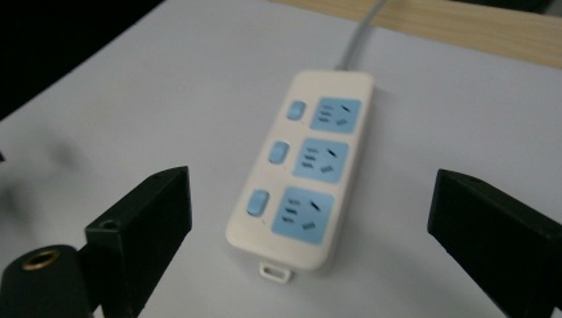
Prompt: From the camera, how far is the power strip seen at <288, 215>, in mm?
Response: It's 189mm away.

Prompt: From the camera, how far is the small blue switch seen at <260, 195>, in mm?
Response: It's 202mm away.

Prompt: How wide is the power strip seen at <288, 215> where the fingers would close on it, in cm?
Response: About 7.3cm across.

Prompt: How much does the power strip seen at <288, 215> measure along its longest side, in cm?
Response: Around 17.4cm, longest side.

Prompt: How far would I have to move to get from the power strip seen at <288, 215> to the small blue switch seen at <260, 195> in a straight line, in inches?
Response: 1.0in or so.

